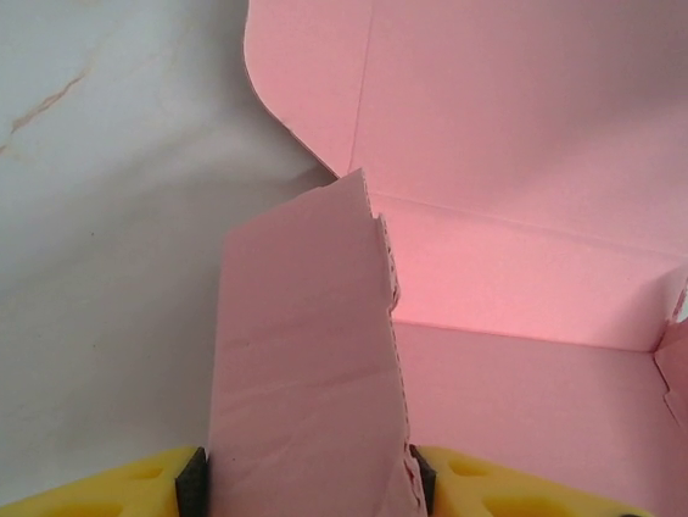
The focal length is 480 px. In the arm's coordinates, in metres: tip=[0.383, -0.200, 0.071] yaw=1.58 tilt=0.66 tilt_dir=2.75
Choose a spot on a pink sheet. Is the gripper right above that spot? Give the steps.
Pink sheet: at (318, 502)
Where the gripper would land: (306, 470)
Error right in the picture ~ -0.003 m
Error up in the picture ~ -0.001 m
Picture right, in the arm's axes = (cos(yaw), sin(yaw)) = (cos(1.58), sin(1.58)) = (-0.009, 1.000)
Picture up, in the arm's axes = (-sin(yaw), cos(yaw)) = (-1.000, -0.009)
Move = error right * picture right + error up * picture up = -0.003 * (-0.009, 1.000) + (-0.001) * (-1.000, -0.009) = (0.001, -0.003) m
Target = tip + move = (0.383, -0.200) + (0.001, -0.003) = (0.384, -0.203) m
Length of the move = sqrt(0.001**2 + (-0.003)**2) = 0.003 m
Lined up (within 0.02 m)? 0.003 < 0.02, so yes
